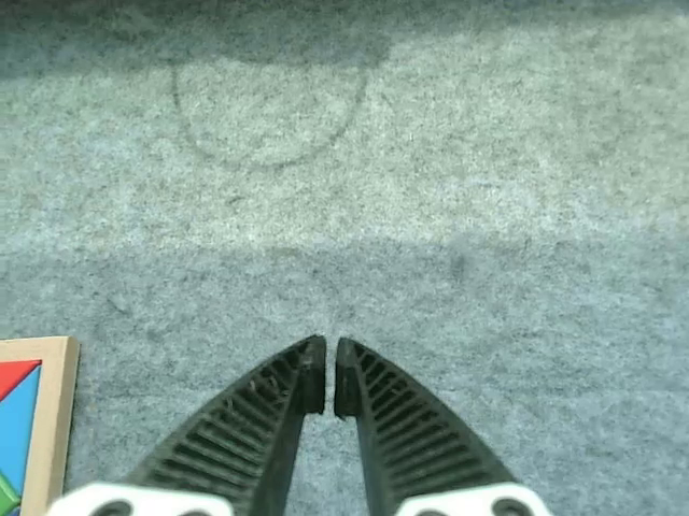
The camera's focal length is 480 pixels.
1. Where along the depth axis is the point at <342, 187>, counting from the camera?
8.6 in, roughly.
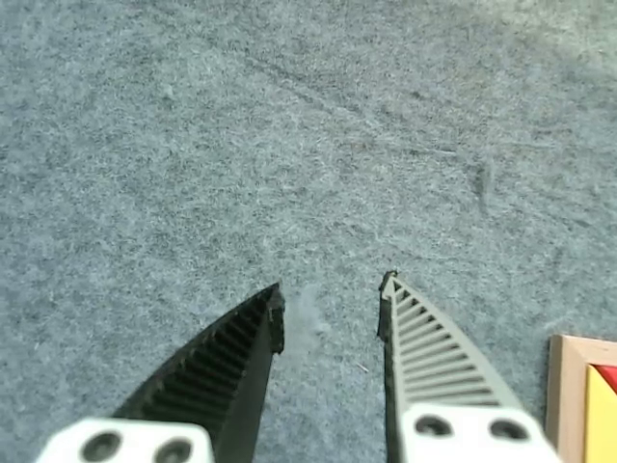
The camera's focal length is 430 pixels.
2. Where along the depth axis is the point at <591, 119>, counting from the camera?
7.5 in, roughly.
